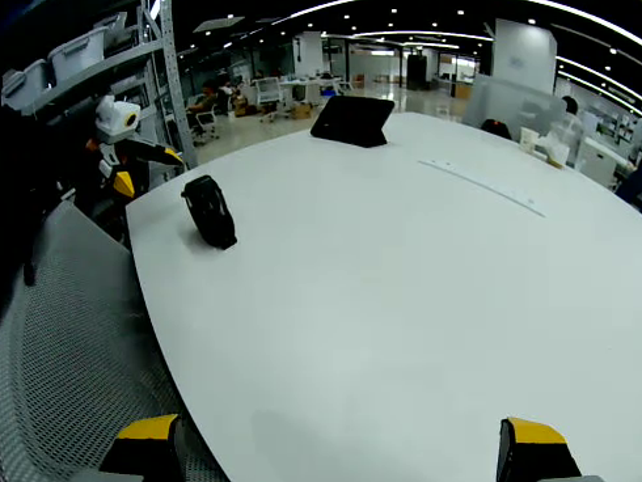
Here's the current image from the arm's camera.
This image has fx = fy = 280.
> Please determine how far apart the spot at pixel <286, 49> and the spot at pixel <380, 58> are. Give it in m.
~1.94 m
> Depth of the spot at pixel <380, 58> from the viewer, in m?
~4.85 m
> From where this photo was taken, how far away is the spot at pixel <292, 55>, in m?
~4.77 m
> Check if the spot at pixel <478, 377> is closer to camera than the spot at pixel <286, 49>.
yes
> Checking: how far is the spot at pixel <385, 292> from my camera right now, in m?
~0.27 m
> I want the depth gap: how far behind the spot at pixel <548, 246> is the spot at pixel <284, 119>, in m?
~3.50 m
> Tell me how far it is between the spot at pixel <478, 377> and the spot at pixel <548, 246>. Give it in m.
~0.27 m
